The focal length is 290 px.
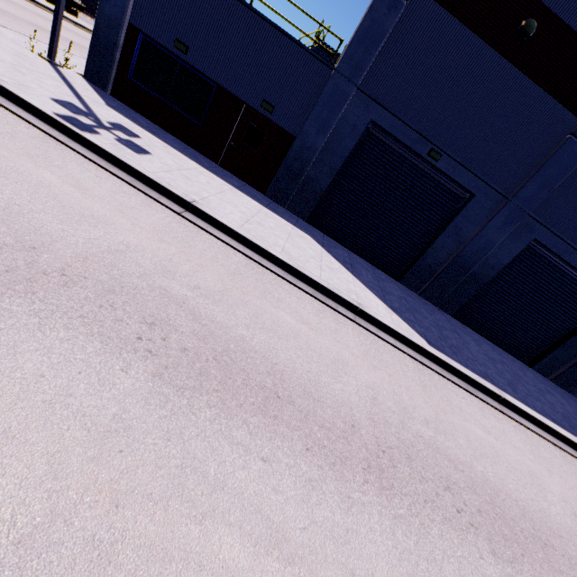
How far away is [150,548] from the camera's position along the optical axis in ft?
6.98

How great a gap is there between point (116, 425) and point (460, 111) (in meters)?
13.0

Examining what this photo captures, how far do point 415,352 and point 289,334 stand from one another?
435 centimetres

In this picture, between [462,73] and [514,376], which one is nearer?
[462,73]

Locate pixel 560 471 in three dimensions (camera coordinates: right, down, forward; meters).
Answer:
(6.68, 4.49, 7.09)

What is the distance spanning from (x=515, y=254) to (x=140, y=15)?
16.7 meters

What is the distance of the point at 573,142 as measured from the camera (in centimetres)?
989

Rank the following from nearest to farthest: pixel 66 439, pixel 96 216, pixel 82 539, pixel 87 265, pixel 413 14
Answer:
pixel 82 539
pixel 66 439
pixel 87 265
pixel 96 216
pixel 413 14

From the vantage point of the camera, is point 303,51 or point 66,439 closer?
point 66,439

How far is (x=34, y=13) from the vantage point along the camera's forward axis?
58.9 ft

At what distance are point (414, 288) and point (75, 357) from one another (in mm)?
12764

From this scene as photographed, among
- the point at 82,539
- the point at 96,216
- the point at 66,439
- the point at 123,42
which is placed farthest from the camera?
the point at 123,42

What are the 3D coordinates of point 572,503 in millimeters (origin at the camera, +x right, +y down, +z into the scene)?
(6024, 4568, 6129)

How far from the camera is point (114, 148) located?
7.11 m

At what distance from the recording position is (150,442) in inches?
105

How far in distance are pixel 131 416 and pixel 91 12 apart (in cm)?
4657

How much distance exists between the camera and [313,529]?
286 centimetres

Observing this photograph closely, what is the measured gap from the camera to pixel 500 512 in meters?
4.62

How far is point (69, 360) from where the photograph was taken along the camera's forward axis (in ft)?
9.40

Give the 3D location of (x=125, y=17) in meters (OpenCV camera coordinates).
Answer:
(-5.62, -9.36, 9.97)

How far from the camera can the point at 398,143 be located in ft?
36.4

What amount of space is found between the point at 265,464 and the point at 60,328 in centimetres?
263

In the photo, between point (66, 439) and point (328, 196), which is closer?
point (66, 439)
